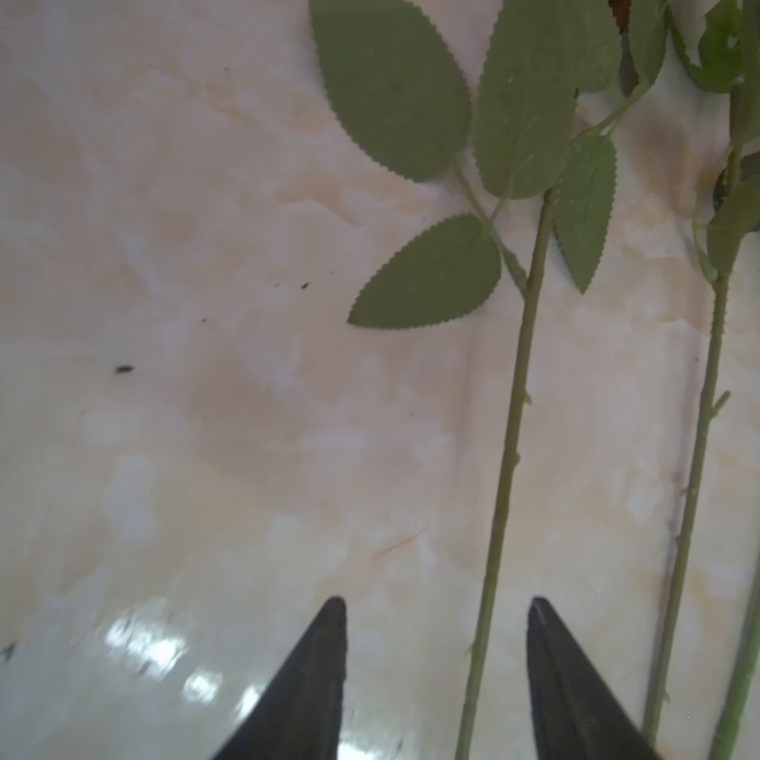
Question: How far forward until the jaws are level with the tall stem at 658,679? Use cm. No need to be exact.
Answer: Around 4 centimetres forward.

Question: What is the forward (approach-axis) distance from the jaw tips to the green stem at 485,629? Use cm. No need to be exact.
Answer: Looks like 4 centimetres.

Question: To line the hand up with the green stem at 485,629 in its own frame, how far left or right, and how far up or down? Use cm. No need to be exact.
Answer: Go 2 centimetres right and 6 centimetres down.

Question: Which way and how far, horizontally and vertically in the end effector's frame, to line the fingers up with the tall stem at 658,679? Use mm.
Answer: It's 89 millimetres right and 83 millimetres down in the gripper's frame.

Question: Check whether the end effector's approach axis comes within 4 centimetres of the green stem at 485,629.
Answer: no

